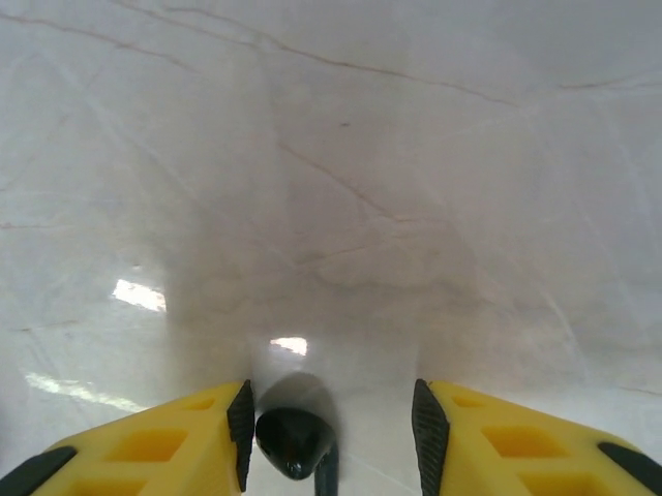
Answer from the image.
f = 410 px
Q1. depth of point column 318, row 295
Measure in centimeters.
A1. 8 cm.

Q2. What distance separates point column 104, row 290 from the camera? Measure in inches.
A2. 3 in.

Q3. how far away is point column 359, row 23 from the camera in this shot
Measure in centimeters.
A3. 7 cm.

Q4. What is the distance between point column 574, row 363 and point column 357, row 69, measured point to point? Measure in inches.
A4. 3 in.

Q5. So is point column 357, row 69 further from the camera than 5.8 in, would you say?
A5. No.

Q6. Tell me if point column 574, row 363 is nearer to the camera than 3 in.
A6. No.

